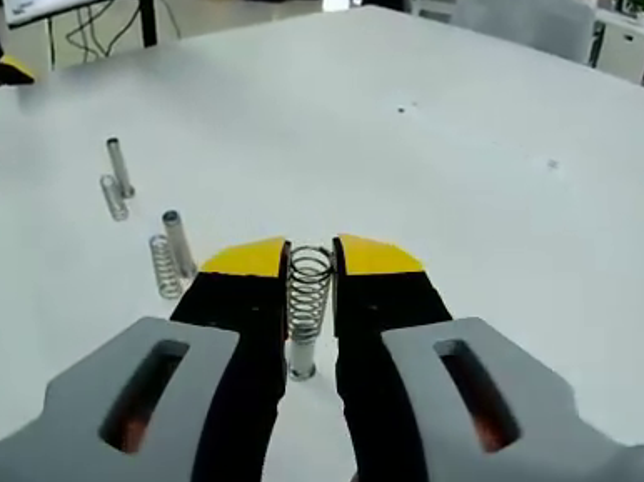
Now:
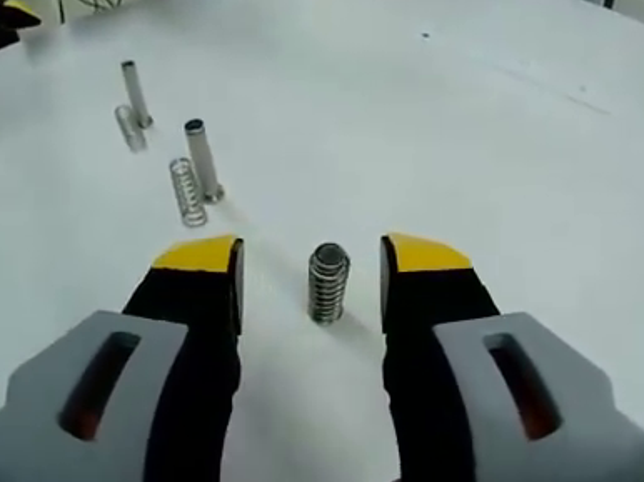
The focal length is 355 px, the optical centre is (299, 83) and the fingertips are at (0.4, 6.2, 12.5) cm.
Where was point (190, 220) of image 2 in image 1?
[167, 292]
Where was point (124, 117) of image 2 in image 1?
[108, 186]
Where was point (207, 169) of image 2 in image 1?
[183, 250]
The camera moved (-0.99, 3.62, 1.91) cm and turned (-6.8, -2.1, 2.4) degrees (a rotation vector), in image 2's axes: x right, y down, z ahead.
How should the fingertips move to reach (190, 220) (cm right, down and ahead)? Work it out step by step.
Same point in image 1: (167, 292)
Lens distortion: too large to triangulate
Estimated depth ≈ 20.0 cm
Right of the camera ≈ -6.7 cm
Down from the camera ≈ 8.5 cm
Offset = (right, down, depth) - fingertips = (-6.7, 8.5, 20.0) - (0.4, 6.2, 12.5) = (-7.1, 2.3, 7.5) cm
Between the fingers? no
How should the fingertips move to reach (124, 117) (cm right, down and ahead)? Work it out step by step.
Same point in image 1: (108, 186)
Lens distortion: too large to triangulate
Estimated depth ≈ 28.2 cm
Right of the camera ≈ -15.3 cm
Down from the camera ≈ 3.0 cm
Offset = (right, down, depth) - fingertips = (-15.3, 3.0, 28.2) - (0.4, 6.2, 12.5) = (-15.7, -3.2, 15.7) cm
Between the fingers? no
